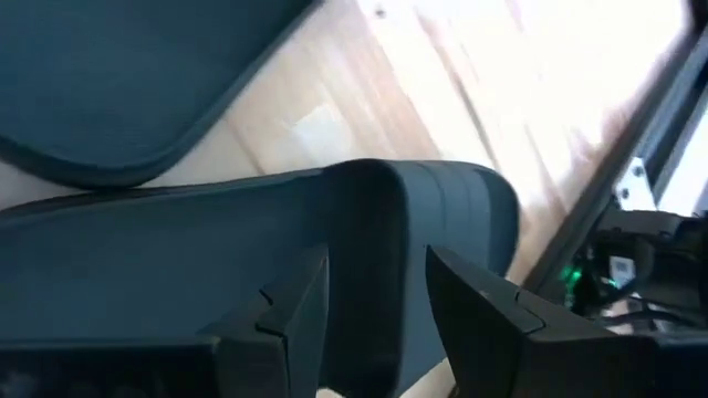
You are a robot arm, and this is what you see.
Q1. Is the black slide seen at <136, 263> on the left or right of the gripper as seen in the photo?
A1. I'd say left.

Q2. Teleop check — nudging the hand 0.05 m forward, would it still be short of the black slide seen at <136, 263>? Return a boolean.
A2. false

